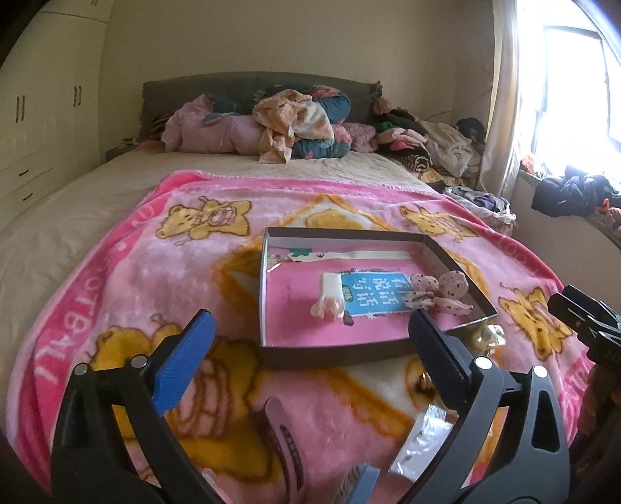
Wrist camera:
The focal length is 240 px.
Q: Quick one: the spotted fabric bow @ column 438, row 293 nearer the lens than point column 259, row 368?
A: No
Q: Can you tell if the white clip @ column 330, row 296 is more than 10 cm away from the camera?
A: Yes
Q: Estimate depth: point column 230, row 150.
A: 115.4 cm
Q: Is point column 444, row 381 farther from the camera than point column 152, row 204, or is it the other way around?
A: Point column 152, row 204
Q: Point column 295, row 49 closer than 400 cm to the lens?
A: Yes
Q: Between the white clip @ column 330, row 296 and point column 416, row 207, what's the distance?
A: 51.8 cm
